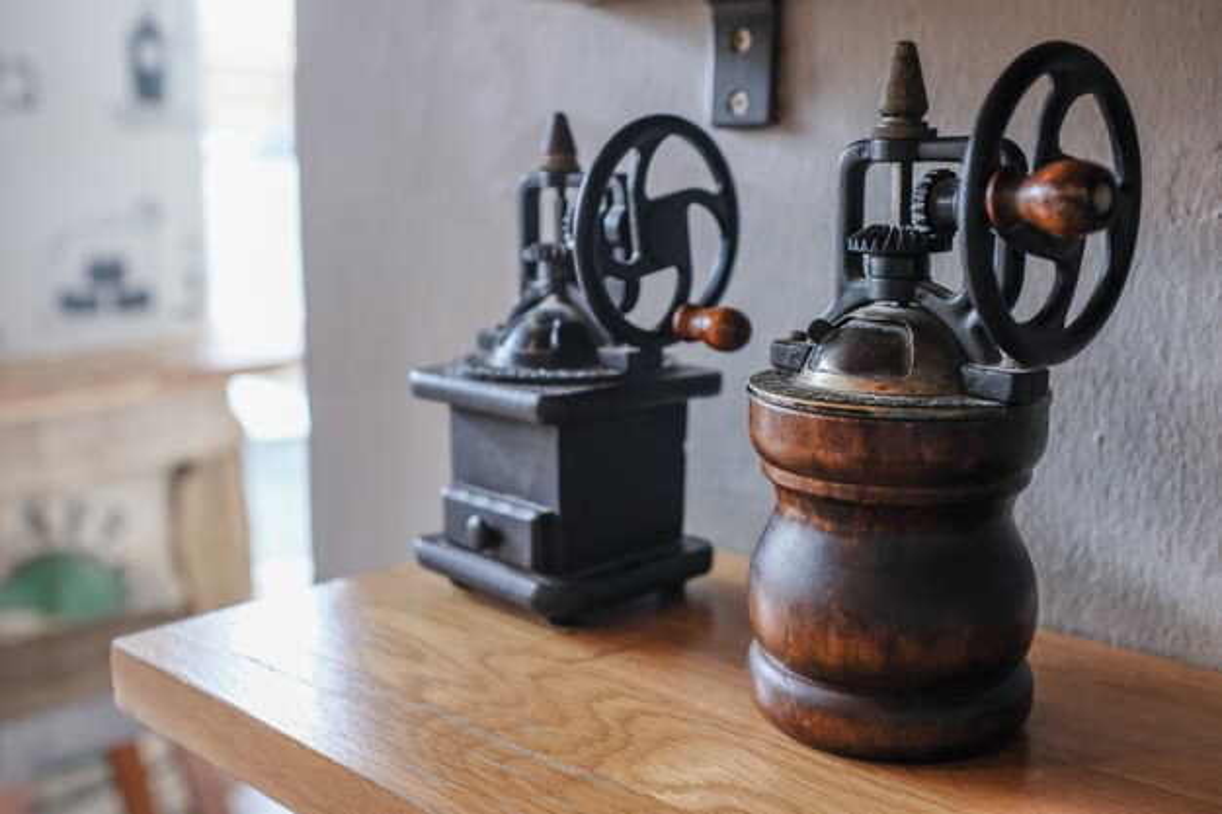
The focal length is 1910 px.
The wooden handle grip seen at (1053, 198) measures 21 millimetres across.
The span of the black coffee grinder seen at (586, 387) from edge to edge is 107 millimetres.
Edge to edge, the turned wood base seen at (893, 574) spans 90 millimetres.
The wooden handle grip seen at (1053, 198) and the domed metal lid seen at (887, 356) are 84 millimetres apart.
